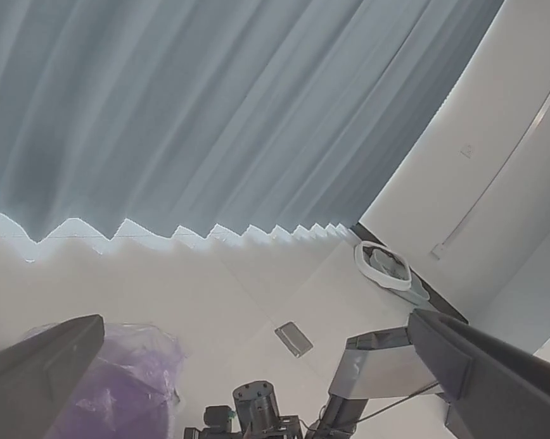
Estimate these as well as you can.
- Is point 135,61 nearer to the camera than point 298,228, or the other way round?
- Looks like point 135,61.
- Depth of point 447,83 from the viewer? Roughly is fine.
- Point 447,83 sits about 1.9 m away.
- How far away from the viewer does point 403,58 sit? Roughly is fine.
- The camera is 1.3 m from point 403,58.
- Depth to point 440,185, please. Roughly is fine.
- About 2.1 m from the camera.
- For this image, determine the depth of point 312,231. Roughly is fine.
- It's roughly 2.0 m from the lens.
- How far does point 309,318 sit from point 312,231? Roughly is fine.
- It's about 0.8 m.
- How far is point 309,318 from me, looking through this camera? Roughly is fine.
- Roughly 1.3 m.
